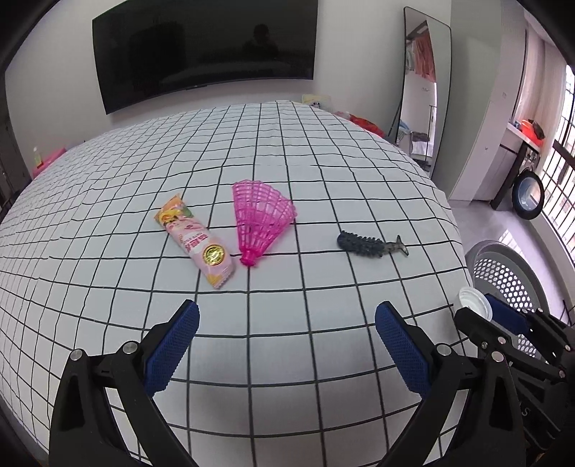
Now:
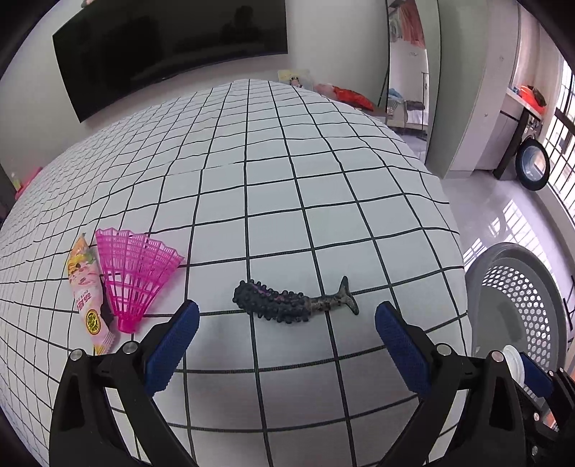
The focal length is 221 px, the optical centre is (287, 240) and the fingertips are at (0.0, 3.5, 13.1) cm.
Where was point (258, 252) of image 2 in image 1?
[343, 219]
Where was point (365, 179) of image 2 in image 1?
[399, 186]
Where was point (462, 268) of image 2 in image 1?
[462, 245]
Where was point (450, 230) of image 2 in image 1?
[453, 224]
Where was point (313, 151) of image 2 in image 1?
[362, 166]
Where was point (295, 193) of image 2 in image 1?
[357, 190]
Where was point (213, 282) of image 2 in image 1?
[317, 234]
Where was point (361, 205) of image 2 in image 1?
[399, 201]
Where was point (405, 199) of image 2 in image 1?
[424, 201]
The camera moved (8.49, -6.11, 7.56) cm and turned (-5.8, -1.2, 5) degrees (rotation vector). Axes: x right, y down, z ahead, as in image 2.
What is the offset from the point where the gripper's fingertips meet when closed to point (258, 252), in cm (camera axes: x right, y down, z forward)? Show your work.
Same point in image 1: (343, 219)
Lens distortion: small
Without the rotation = (343, 219) rotated by (5.8, 1.2, -5) degrees = (346, 191)
Parallax in x = 346 − 258 = 88 px
Pixels from centre = 346 − 287 = 59 px
Depth = (focal length × move right − pixels from centre × move ahead) / parallax = (221 × 8.49 − 59 × 7.56) / 88 = (1876.29 − 446.04) / 88 = 1430.25 / 88 = 16.3 cm
Right of the camera = (x − centre x) × depth / focal length = (258 − 287) × 16.3 / 221 = -2.1 cm
Down from the camera = (y − centre y) × depth / focal length = (252 − 240) × 16.3 / 221 = 0.9 cm
Offset = (right, down, depth) − fingertips = (-2.1, 0.9, 16.3) − (0.0, 3.5, 13.1) = (-2.1, -2.6, 3.2) cm
If I closed now, would that point be between the fingertips? no
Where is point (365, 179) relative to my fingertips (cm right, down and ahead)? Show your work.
Same point in image 1: (399, 186)
Lens distortion: too large to triangulate
Depth ≈ 19.4 cm
Right of the camera ≈ 7.3 cm
Down from the camera ≈ -5.8 cm
Offset = (right, down, depth) − fingertips = (7.3, -5.8, 19.4) − (0.0, 3.5, 13.1) = (7.3, -9.3, 6.3) cm
If I closed now, would that point be between the fingertips? no
